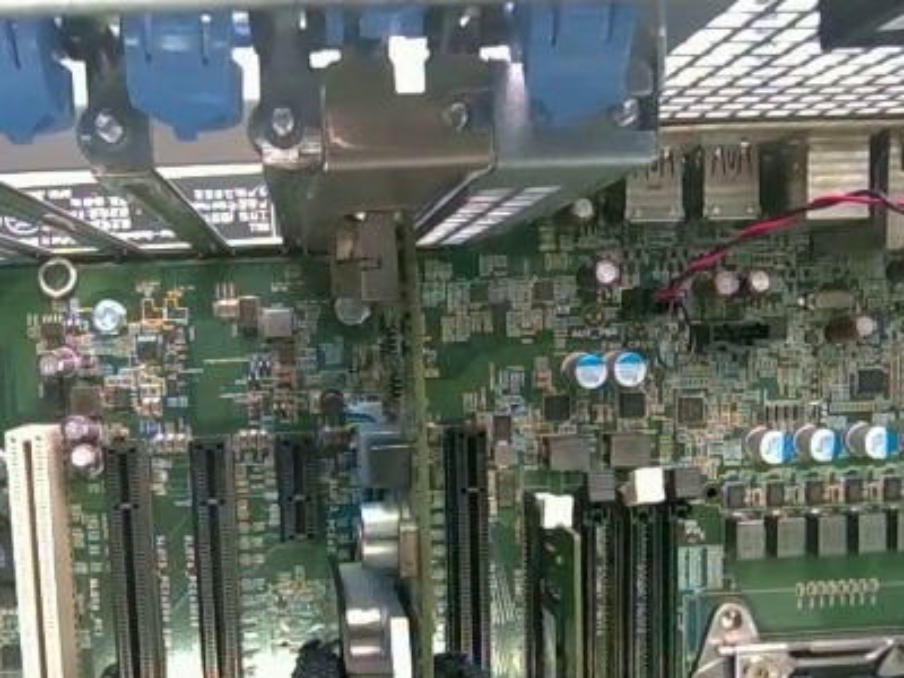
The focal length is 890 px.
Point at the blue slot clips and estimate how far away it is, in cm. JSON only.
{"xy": [188, 71], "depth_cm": 9.3}
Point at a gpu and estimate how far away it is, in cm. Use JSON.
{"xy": [376, 670], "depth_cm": 14.5}
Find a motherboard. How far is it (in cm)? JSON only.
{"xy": [706, 600], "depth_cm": 22.4}
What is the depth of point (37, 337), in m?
0.214
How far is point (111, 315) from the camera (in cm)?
21.4
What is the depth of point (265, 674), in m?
0.222
